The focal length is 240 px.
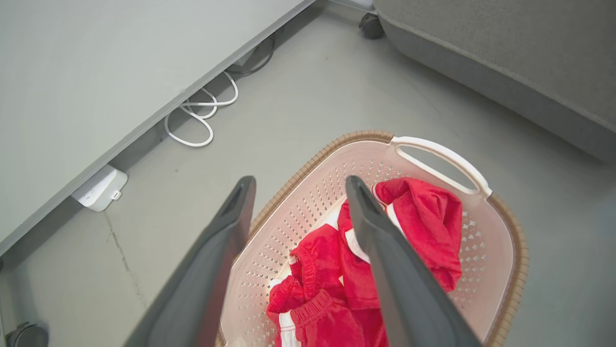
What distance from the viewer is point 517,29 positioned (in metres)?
0.29

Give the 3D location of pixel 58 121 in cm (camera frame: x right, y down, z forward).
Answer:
(-39.7, -7.3, 35.6)

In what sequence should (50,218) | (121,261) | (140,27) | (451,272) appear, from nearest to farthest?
(451,272) → (140,27) → (121,261) → (50,218)

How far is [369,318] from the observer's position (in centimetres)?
27.4

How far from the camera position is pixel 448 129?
0.44 meters

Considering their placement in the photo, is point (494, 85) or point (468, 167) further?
point (494, 85)

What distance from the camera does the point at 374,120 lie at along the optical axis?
0.48 meters

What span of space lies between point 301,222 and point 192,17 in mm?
408

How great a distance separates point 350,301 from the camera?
10.95 inches

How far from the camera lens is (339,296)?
296 mm

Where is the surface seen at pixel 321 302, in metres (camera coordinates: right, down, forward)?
(0.016, 0.148, 0.254)

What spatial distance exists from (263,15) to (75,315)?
0.69m

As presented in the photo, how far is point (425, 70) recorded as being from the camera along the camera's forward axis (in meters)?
0.51

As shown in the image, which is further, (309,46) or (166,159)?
(309,46)

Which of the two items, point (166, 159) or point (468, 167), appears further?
point (166, 159)

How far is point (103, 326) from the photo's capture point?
0.38 metres

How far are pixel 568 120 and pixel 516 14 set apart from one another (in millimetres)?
172

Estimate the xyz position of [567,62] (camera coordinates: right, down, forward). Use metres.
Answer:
(0.320, -0.128, 0.269)

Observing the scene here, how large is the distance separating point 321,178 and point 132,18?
382mm

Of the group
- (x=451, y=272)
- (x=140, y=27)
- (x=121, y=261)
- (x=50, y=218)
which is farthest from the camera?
(x=50, y=218)

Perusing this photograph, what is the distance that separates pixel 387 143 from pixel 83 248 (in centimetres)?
59.5

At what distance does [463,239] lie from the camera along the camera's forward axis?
0.889 ft

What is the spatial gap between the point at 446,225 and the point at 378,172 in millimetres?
108
